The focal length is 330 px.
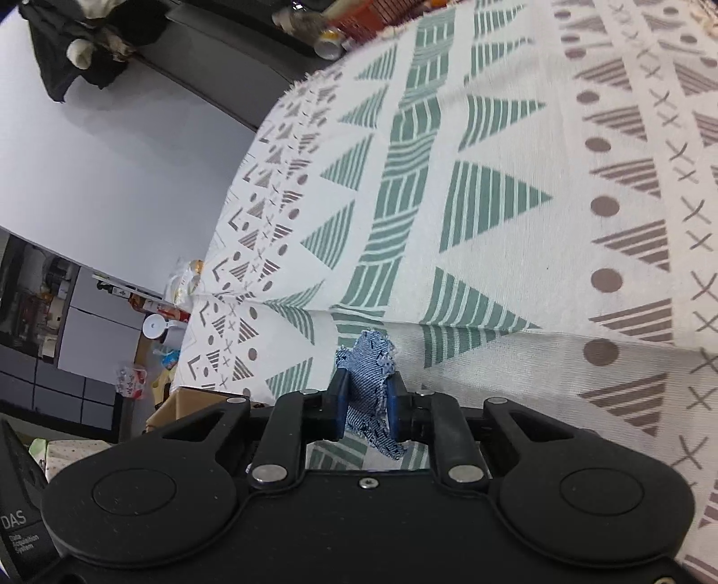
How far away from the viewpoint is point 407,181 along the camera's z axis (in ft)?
0.874

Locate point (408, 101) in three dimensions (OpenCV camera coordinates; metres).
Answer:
(0.041, -0.199, 0.302)

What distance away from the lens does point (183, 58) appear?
0.999m

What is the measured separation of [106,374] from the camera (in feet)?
6.295

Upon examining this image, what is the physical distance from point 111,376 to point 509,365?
9.099ft

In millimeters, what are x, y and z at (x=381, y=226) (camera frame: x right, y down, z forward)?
(11, -57, 273)

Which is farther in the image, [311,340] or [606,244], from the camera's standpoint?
[311,340]

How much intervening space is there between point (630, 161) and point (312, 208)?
309 millimetres

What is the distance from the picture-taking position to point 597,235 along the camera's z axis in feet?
0.501

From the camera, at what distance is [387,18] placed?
14.86 inches

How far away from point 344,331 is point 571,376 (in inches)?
6.60

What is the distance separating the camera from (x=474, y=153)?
0.220 metres

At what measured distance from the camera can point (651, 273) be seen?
0.127 meters

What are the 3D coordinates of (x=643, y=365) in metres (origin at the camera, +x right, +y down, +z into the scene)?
(0.130, 0.033, 0.115)

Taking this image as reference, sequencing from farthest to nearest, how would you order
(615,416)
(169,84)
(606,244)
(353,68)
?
1. (169,84)
2. (353,68)
3. (606,244)
4. (615,416)

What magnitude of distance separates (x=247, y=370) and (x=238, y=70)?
1.307 metres

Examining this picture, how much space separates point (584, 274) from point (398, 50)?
370 millimetres

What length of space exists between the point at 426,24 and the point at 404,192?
285 mm

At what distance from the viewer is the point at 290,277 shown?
342 millimetres

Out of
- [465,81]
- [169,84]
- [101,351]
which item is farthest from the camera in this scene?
[101,351]

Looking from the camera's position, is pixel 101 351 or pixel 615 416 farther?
pixel 101 351

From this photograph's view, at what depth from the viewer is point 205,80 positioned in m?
1.149

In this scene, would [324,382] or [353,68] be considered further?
[353,68]
